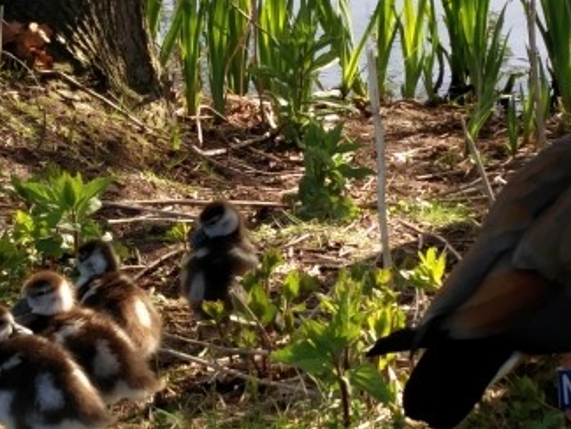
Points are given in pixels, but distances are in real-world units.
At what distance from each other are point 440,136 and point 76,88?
1.79 meters

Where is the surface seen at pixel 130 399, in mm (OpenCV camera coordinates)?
(-462, 554, 4570)

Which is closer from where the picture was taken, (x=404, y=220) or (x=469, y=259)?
(x=469, y=259)

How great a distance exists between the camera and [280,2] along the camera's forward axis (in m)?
7.34

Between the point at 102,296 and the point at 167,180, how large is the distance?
5.69ft

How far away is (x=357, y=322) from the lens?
13.0ft

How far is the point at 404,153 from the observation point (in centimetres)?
703

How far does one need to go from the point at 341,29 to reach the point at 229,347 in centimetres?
308

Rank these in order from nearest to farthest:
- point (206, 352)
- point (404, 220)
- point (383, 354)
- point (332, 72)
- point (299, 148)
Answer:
point (383, 354) → point (206, 352) → point (404, 220) → point (299, 148) → point (332, 72)

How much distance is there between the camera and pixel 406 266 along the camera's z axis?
526cm

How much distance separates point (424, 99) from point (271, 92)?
1473mm

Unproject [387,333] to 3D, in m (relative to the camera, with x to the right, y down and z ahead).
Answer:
(0.28, 0.33, 4.22)

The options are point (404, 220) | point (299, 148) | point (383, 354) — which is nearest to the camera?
point (383, 354)

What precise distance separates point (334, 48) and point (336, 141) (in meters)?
1.28

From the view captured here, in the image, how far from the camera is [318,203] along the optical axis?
5958 millimetres

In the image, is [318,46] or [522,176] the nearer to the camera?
[522,176]

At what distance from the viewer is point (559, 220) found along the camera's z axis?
3.91m

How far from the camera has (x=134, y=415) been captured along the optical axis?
15.0ft

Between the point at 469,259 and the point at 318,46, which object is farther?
the point at 318,46

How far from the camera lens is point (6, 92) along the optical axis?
21.2 ft

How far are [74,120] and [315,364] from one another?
109 inches

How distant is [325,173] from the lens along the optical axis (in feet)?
19.5

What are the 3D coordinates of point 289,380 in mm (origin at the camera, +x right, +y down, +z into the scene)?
(11, 505, 4651)
